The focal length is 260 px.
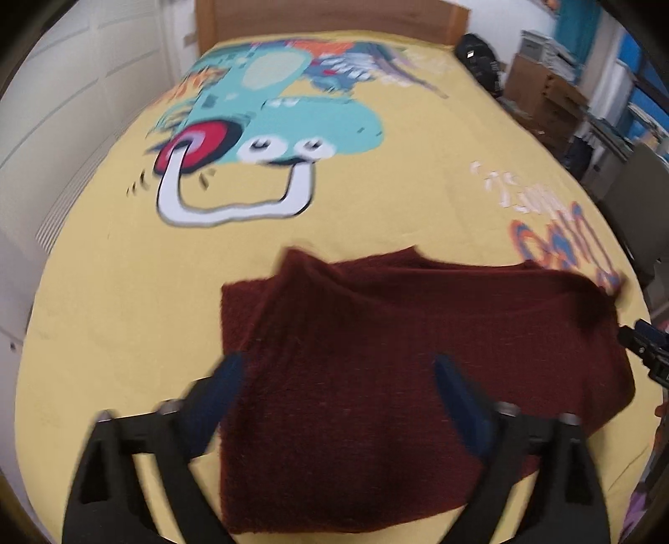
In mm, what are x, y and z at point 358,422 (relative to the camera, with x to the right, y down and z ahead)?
(16, 110, 181)

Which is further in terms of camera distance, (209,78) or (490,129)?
(209,78)

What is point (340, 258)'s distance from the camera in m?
0.272

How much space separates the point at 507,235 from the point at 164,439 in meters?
0.411

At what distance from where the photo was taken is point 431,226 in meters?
0.303

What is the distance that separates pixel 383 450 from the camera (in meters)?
0.170

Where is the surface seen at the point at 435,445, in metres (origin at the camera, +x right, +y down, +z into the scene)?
(0.080, 0.134, 0.171)

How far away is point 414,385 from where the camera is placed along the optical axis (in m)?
0.198

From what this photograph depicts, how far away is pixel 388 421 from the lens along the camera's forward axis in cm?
18.3

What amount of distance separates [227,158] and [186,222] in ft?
0.471

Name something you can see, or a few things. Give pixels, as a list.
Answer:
- bed (105, 293)

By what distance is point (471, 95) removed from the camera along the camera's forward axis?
722mm

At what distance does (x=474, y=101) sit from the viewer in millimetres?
691

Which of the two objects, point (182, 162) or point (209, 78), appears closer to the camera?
point (182, 162)

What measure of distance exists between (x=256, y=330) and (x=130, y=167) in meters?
0.486

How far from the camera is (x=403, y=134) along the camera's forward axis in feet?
1.419

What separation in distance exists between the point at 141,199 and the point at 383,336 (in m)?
0.414
